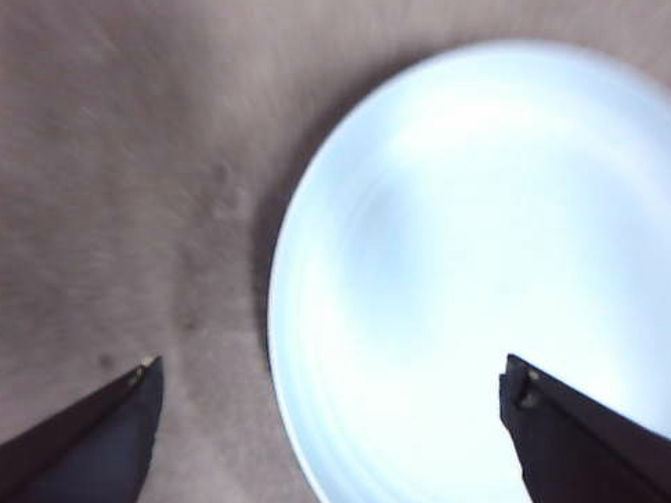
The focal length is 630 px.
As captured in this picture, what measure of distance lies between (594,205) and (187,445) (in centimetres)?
18.5

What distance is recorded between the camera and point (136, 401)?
0.366 ft

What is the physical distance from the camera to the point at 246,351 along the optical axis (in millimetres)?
223

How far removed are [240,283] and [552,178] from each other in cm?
13.4

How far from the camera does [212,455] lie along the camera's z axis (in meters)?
0.215

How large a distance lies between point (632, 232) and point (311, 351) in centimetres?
14.5

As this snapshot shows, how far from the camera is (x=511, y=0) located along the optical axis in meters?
0.276

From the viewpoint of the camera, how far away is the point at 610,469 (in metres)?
0.090

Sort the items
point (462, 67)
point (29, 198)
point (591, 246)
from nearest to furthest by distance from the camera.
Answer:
1. point (29, 198)
2. point (462, 67)
3. point (591, 246)

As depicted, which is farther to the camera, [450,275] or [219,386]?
[450,275]

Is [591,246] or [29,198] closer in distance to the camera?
[29,198]

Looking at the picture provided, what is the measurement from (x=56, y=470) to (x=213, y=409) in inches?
5.18

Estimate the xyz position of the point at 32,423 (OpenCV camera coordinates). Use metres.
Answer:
(-0.098, 0.056, 0.203)

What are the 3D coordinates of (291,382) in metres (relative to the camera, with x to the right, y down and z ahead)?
(-0.015, 0.043, 0.208)

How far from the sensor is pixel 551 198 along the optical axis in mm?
257

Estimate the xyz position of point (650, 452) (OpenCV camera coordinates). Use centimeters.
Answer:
(4.5, 2.9, 9.0)

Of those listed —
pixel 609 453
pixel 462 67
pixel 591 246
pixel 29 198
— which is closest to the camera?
pixel 609 453

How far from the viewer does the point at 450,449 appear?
231 millimetres

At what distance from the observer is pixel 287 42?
0.247 meters

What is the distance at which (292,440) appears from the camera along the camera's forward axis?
19.7cm

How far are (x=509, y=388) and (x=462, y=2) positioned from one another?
0.197 m

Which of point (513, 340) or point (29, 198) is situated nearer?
point (29, 198)
